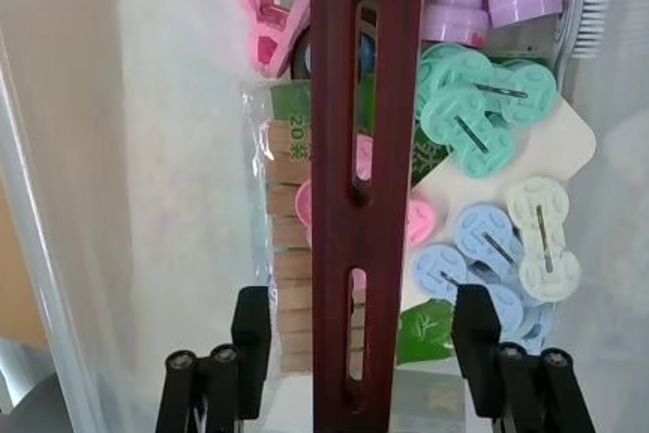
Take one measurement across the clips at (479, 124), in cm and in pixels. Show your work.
True size ≈ 4.5 cm
Edges: (468, 174), (494, 61)
Size in pixels = √((494 − 468)² + (174 − 61)²) = 116 px
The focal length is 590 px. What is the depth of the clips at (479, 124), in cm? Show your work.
Distance from the camera = focal length × true size / size in pixels = 590 × 4.5 / 116 = 22.9 cm
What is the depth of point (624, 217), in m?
0.27
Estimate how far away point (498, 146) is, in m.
0.24
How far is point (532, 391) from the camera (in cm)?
14.6
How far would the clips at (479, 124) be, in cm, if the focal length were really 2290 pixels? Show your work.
Distance from the camera = focal length × true size / size in pixels = 2290 × 4.5 / 116 = 88.8 cm
